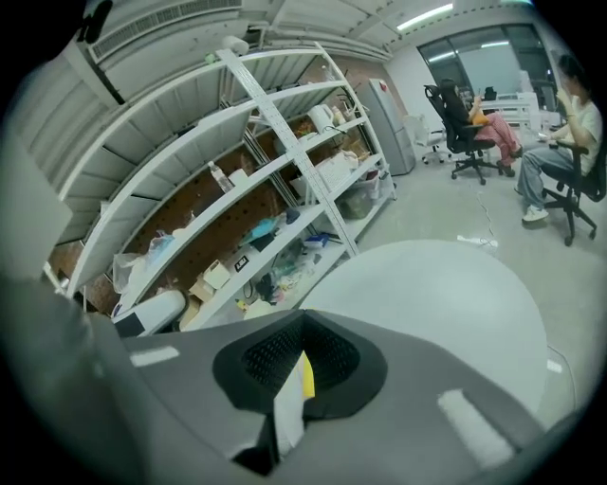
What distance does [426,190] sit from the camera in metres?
1.35

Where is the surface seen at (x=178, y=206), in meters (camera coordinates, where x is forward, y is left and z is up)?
(1.040, 1.146, 0.299)

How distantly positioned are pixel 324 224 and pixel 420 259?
4.724 ft

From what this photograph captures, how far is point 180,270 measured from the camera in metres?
1.13

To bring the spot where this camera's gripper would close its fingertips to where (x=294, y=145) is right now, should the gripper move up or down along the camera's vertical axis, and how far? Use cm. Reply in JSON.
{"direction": "up", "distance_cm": 67.1}

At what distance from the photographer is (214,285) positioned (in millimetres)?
818

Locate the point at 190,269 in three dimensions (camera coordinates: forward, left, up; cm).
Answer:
(117.6, 112.7, -29.1)

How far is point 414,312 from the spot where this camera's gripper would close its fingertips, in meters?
0.23

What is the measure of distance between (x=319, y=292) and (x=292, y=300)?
2.485 ft

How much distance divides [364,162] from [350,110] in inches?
21.87

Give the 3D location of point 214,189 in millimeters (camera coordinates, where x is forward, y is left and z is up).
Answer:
(1176, 844, 468)

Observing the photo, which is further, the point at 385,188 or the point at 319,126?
the point at 385,188

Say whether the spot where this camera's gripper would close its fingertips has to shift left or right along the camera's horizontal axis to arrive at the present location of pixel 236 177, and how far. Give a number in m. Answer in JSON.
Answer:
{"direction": "left", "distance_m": 0.382}

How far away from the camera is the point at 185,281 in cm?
116.4

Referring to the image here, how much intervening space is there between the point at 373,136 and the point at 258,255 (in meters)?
1.58

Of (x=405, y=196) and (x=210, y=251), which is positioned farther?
(x=405, y=196)

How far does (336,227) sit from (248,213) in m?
0.87

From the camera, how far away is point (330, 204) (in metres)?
1.06

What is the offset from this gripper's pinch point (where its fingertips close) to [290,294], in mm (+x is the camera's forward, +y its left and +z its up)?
(964, 105, -368)

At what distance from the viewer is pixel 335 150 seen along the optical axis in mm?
1567

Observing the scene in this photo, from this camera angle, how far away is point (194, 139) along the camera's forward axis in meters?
0.58

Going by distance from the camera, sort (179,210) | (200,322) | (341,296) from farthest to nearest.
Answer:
(179,210) > (200,322) > (341,296)

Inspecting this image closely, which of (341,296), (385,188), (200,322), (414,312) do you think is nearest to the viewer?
(414,312)

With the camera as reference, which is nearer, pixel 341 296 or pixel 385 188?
pixel 341 296

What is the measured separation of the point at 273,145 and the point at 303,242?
1.09m

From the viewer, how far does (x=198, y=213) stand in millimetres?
678

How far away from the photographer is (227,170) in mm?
1199
